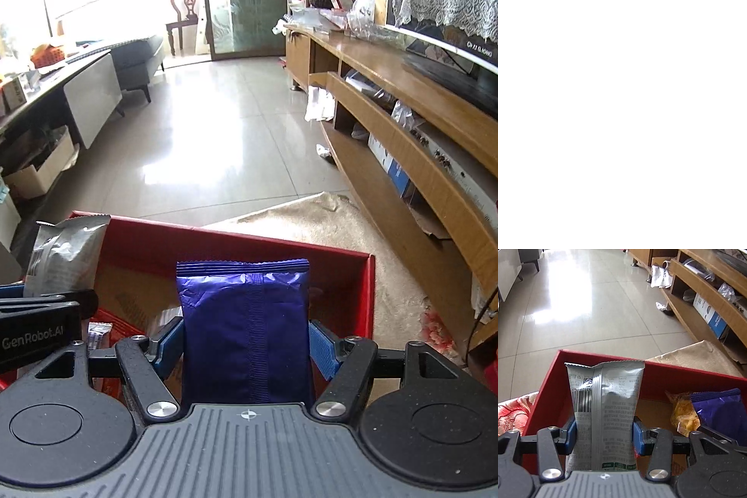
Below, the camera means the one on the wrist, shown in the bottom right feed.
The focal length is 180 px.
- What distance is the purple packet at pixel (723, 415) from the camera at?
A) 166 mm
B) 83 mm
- A) 166 mm
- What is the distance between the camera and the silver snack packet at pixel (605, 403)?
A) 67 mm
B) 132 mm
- B) 132 mm
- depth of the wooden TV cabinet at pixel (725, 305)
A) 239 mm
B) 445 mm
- B) 445 mm
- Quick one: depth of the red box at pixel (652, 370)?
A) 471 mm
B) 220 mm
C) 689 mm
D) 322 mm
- B) 220 mm
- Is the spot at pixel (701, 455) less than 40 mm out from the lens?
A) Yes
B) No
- B) No
